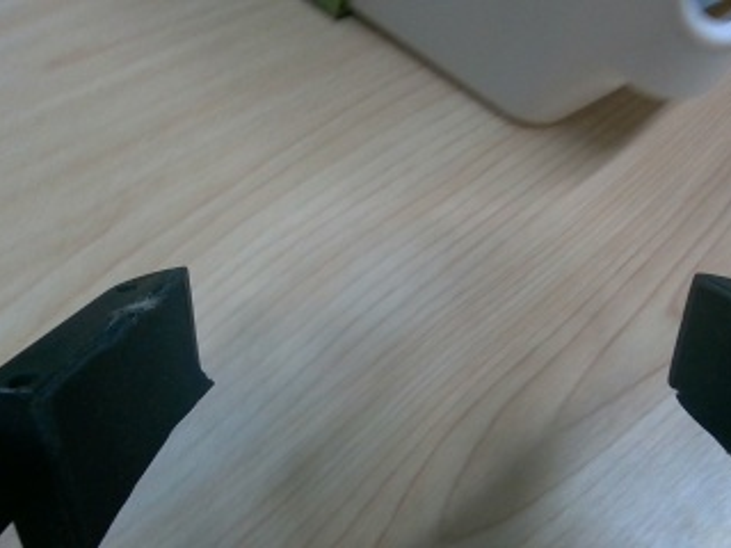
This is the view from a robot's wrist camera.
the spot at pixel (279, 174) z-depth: 17.1cm
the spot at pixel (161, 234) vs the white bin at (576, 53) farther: The spot at pixel (161, 234)
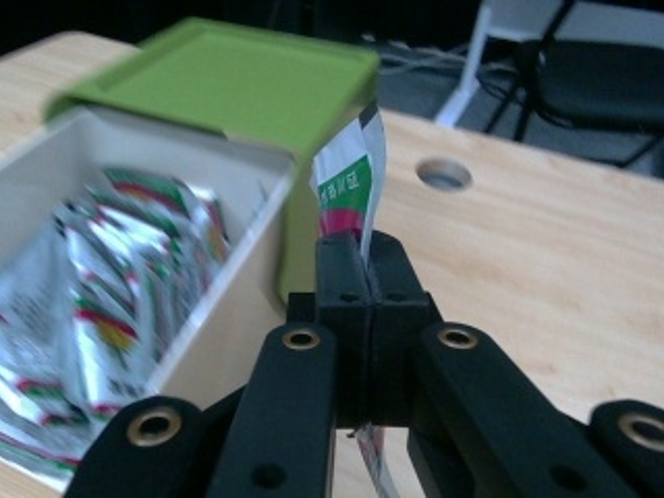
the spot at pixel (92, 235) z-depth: 23.0cm
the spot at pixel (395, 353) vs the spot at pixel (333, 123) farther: The spot at pixel (333, 123)
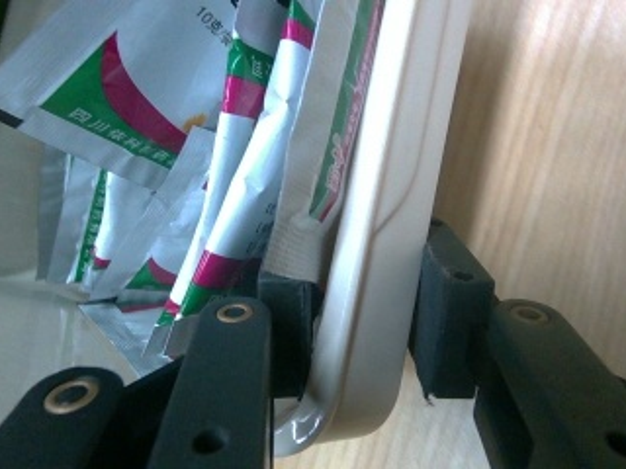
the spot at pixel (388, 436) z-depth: 13.9cm
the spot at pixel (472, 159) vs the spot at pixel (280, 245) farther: The spot at pixel (472, 159)
